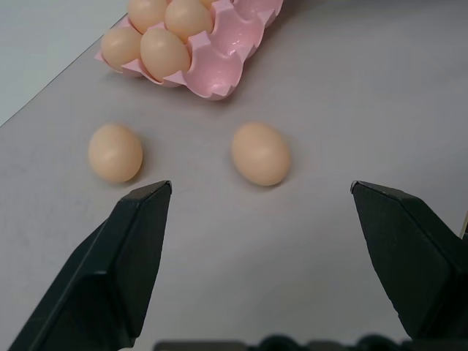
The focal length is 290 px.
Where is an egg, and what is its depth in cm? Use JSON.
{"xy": [260, 156], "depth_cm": 19.1}
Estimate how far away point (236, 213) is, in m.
0.20
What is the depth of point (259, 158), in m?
0.19
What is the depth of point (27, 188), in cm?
24.2
